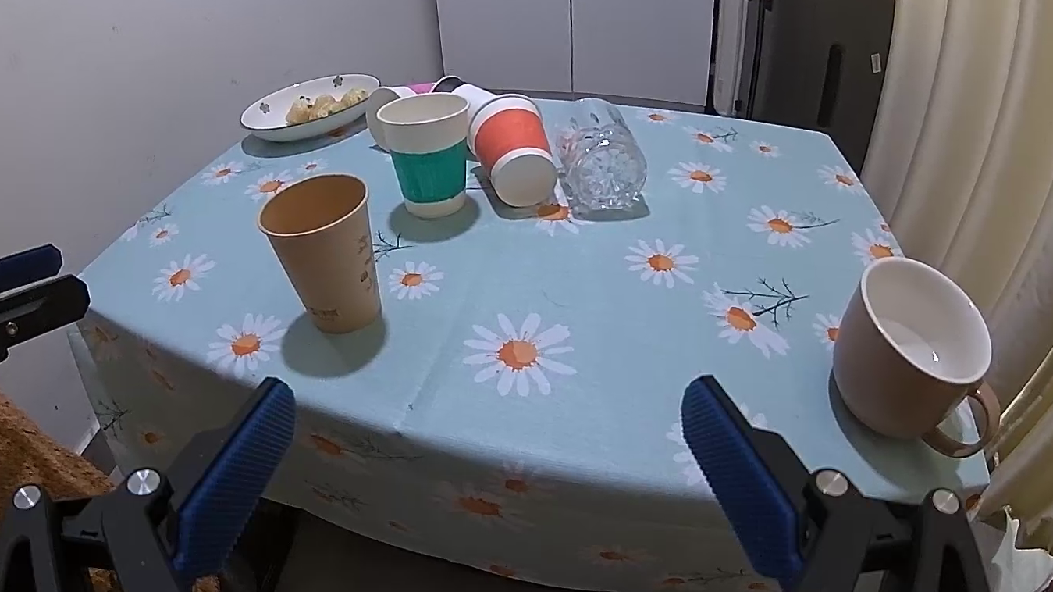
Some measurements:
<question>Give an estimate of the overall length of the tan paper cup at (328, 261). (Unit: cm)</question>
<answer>Somewhere around 10.5 centimeters.</answer>
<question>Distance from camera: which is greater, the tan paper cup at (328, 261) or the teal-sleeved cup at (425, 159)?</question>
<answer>That's the teal-sleeved cup.</answer>
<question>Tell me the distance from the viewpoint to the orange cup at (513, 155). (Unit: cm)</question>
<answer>Close to 38.3 centimeters.</answer>
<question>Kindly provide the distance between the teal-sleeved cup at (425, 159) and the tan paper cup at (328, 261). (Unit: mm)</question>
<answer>It's about 140 millimeters.</answer>
